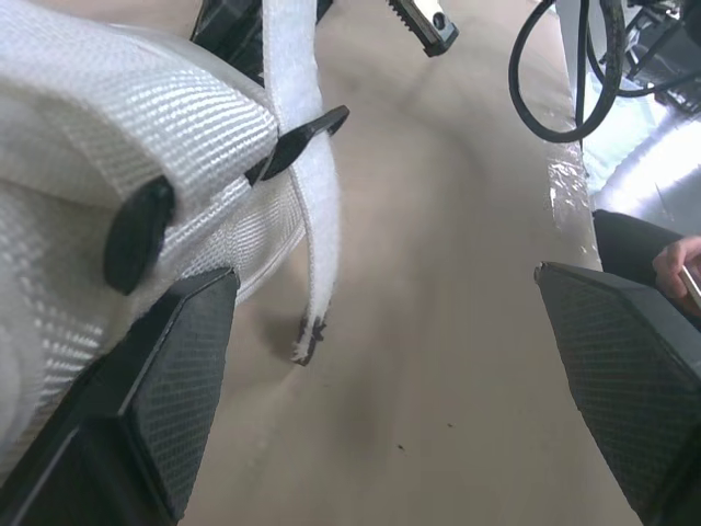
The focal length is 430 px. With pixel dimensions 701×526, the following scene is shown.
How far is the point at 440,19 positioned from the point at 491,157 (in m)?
0.089

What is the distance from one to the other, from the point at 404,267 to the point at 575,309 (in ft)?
0.269

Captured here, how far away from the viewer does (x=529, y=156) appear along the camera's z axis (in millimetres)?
257

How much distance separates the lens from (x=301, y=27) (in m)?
0.089

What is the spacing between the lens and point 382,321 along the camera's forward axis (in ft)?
0.464

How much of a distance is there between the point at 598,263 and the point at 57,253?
21.7 centimetres

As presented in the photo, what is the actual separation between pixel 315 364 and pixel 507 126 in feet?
0.704

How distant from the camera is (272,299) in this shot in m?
0.132

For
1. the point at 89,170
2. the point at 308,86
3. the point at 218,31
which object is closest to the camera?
the point at 89,170

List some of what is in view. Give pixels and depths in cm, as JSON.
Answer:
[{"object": "loose strap", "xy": [313, 219], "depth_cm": 9.4}]

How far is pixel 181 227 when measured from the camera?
0.227 feet

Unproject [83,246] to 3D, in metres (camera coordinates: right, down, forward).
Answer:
(-0.039, -0.002, 0.062)

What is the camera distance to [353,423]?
0.116 meters

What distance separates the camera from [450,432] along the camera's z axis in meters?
0.122

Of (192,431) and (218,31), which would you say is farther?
(218,31)

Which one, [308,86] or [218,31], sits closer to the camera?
[308,86]

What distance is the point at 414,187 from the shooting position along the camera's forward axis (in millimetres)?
200

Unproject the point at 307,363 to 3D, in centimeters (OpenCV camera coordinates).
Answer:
(-1.3, 3.0, 12.4)
